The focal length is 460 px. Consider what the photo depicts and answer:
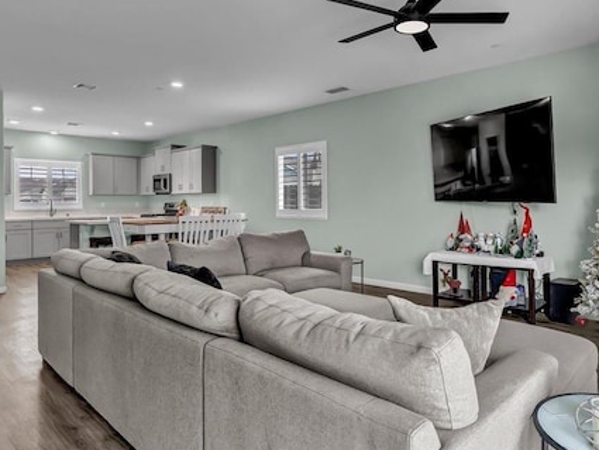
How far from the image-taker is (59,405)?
9.32 feet

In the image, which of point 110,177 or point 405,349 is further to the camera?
point 110,177

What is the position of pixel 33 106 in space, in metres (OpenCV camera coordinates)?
(-3.78, -1.71, 6.91)

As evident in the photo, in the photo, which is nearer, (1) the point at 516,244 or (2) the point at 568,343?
(2) the point at 568,343

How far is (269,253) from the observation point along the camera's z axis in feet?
14.8

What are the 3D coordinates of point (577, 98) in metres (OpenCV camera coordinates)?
(2.67, -1.22, 4.12)

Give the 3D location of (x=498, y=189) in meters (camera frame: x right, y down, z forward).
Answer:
(2.06, -0.36, 4.55)

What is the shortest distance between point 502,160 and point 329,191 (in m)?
2.77

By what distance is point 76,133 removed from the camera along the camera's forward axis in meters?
9.48

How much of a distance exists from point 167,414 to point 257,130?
6.45 meters

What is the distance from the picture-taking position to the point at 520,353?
1.61 meters

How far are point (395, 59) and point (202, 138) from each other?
18.1 ft

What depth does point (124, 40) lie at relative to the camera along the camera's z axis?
4119 millimetres

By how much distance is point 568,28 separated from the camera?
364 centimetres

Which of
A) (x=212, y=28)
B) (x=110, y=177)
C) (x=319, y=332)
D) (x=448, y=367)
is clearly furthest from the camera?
(x=110, y=177)

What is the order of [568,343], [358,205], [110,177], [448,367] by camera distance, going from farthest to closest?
1. [110,177]
2. [358,205]
3. [568,343]
4. [448,367]

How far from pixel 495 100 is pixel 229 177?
521cm

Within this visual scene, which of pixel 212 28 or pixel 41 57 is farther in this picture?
pixel 41 57

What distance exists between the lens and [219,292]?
1853 mm

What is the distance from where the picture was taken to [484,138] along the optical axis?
15.1 ft

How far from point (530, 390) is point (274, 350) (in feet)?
2.70

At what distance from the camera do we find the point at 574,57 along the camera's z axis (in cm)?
411

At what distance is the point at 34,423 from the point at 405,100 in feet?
15.8
